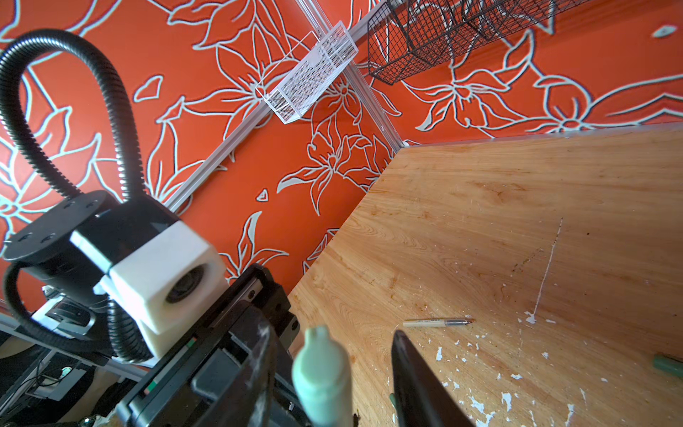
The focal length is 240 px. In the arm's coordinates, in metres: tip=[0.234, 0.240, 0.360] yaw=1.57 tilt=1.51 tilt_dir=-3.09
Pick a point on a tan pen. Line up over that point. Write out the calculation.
Tan pen: at (435, 322)
Where the gripper would land: below the picture
Error right in the picture ≈ -0.037 m
Error up in the picture ≈ 0.200 m
Picture right, in the arm's axes = (cos(yaw), sin(yaw)) = (cos(1.57), sin(1.57)) = (0.001, 1.000)
Picture up, in the arm's axes = (-sin(yaw), cos(yaw)) = (-1.000, 0.001)
Move = error right × picture right + error up × picture up = -0.037 × (0.001, 1.000) + 0.200 × (-1.000, 0.001) = (-0.200, -0.037) m
Target = tip + move = (0.234, 0.240) + (-0.200, -0.037) = (0.034, 0.203) m
Distance to move = √((-0.200)² + (-0.037)²) = 0.203 m
Already lined up (within 0.02 m)? 0.203 ≥ 0.02, so no
